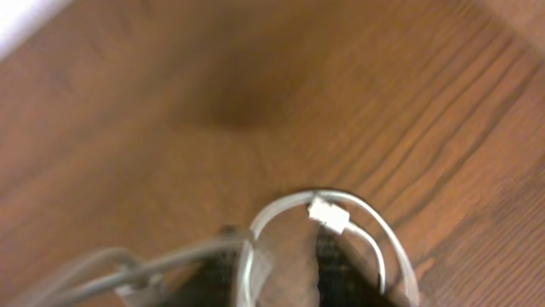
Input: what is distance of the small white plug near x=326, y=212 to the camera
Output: About 0.201 m.
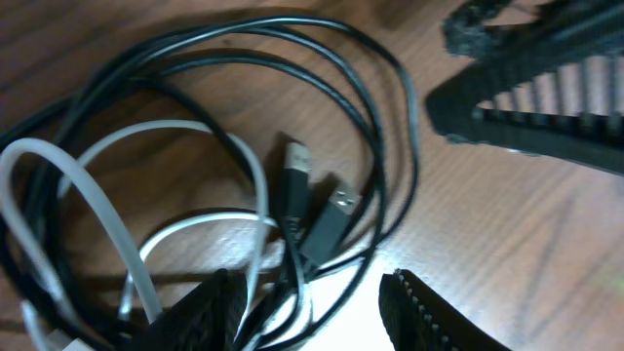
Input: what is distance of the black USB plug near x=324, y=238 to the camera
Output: About 0.145 m.
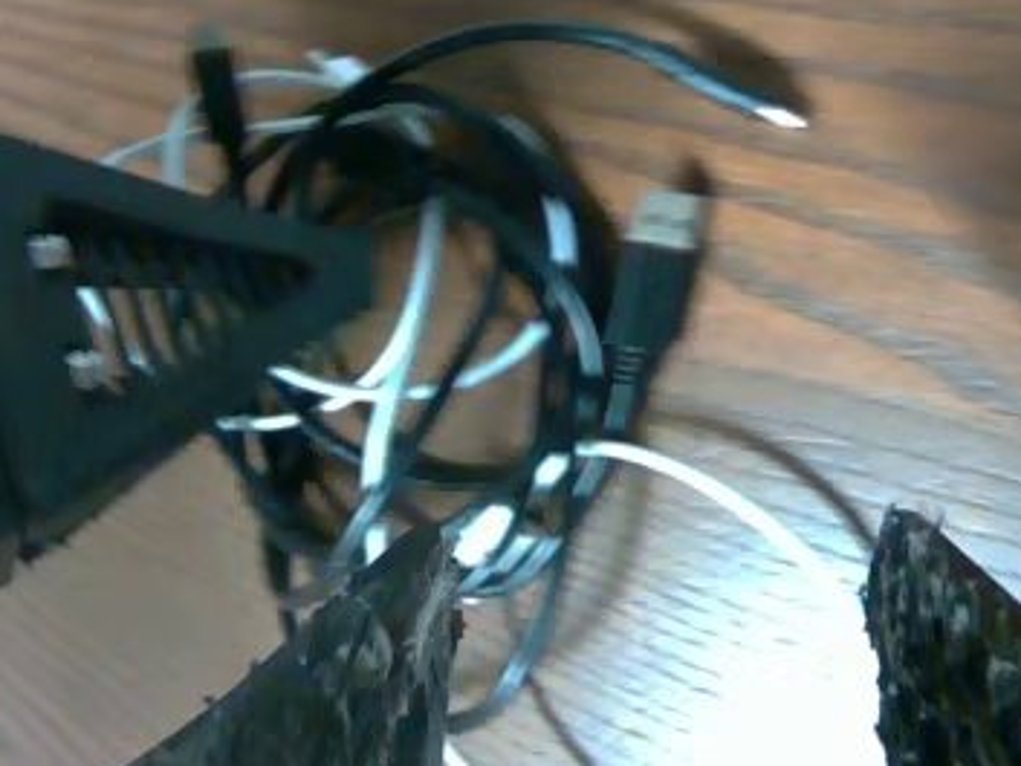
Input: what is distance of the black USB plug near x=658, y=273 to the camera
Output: About 0.195 m.
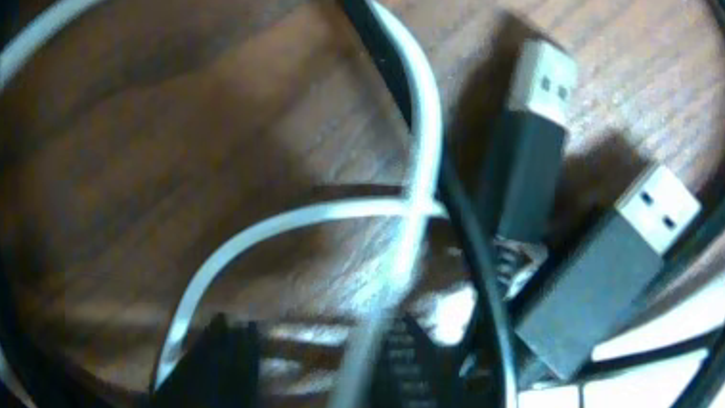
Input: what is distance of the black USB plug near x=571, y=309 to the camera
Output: About 0.107 m.
